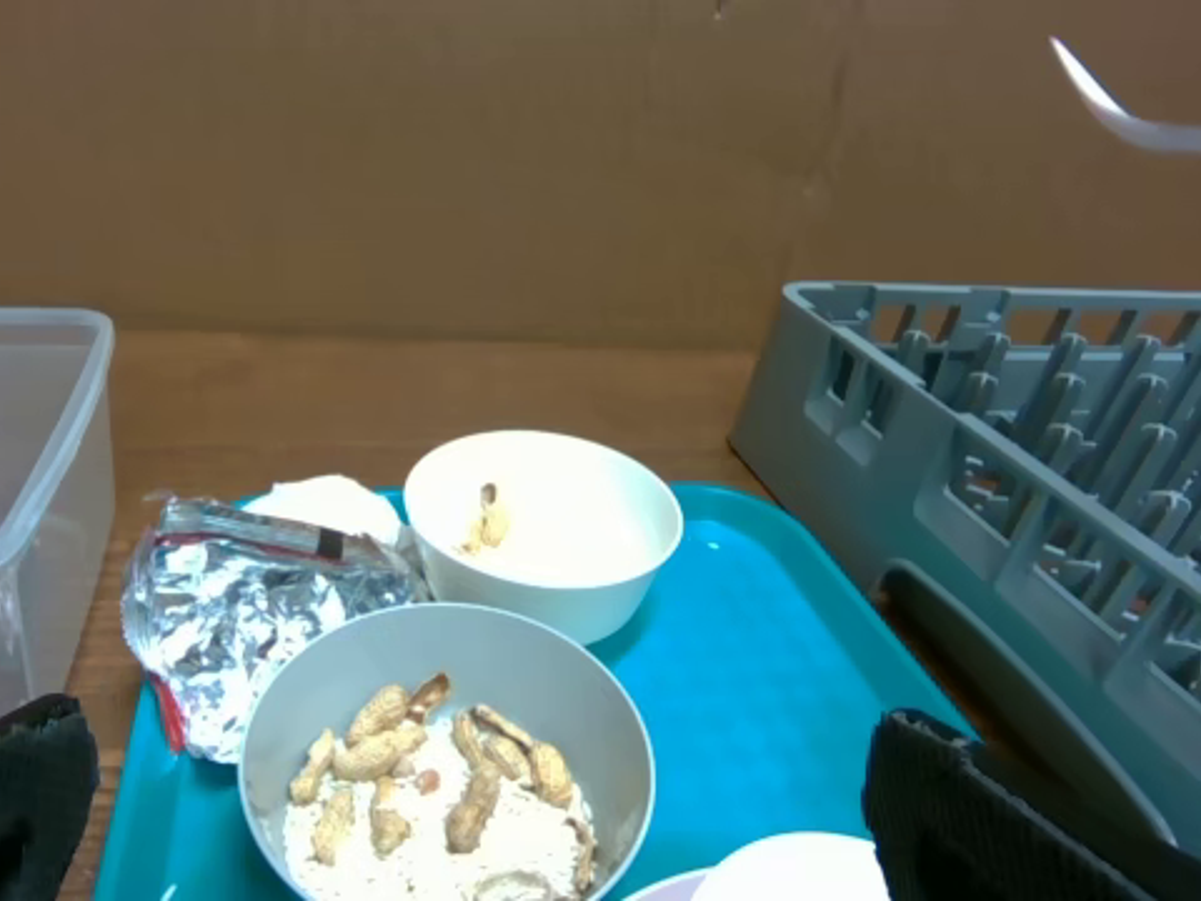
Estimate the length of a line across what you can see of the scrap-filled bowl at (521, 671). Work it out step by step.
Actual size ≈ 12.0 cm
Opposite edges: (243, 750), (651, 750)
Apparent size = 651 - 243 = 408 px
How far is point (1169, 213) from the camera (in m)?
0.638
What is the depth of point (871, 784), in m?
0.095
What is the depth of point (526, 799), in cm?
26.2
